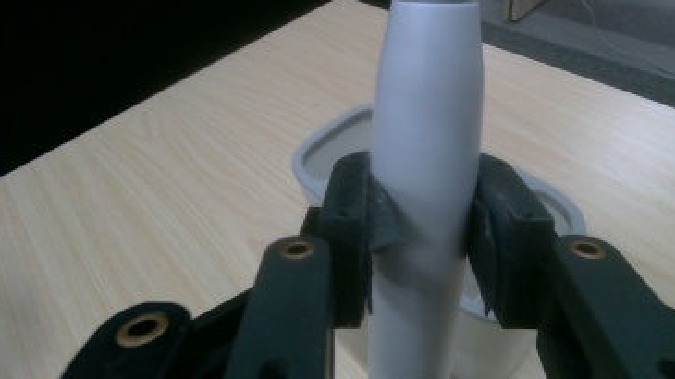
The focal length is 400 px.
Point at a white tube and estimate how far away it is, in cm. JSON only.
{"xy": [428, 89], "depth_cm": 8.0}
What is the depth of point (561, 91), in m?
0.416
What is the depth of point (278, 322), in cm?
5.4
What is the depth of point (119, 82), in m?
0.586
